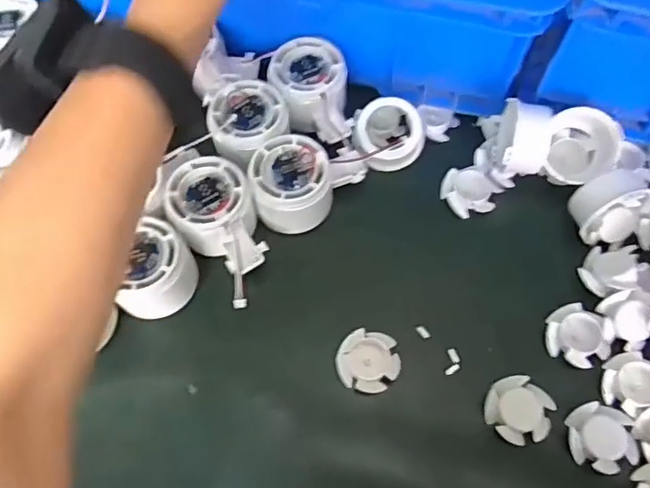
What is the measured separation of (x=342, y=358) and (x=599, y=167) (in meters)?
0.233

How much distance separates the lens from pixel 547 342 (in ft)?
1.231

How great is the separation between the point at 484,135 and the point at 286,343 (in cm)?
22.7

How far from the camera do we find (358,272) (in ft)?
1.326

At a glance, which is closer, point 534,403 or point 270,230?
point 534,403

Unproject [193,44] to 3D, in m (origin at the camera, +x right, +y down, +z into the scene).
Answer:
(-0.062, -0.094, 0.259)

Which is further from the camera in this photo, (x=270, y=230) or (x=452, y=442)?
(x=270, y=230)

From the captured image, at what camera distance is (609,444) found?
34.0 centimetres

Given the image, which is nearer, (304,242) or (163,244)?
(163,244)

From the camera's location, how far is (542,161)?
0.399 m

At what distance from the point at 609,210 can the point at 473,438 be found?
0.601 ft

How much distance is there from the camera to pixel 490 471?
350 millimetres

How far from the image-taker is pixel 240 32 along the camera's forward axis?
44.4 cm

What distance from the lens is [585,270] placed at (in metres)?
0.385

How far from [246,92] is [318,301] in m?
0.166

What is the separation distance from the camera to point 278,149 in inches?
15.39

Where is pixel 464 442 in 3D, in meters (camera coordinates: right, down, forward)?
(0.091, 0.130, 0.361)

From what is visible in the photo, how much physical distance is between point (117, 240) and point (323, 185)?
168mm

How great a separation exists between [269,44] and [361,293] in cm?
21.6

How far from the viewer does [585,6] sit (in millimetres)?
334

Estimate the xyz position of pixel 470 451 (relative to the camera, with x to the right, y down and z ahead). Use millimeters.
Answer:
(94, 135, 358)
